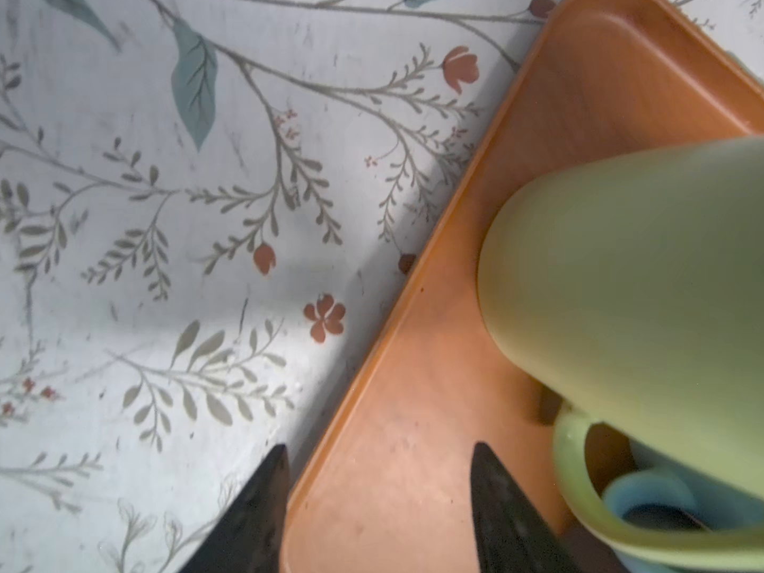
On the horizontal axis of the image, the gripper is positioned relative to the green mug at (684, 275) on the left.
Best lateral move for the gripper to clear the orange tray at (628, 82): left.
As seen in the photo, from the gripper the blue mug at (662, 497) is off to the right.
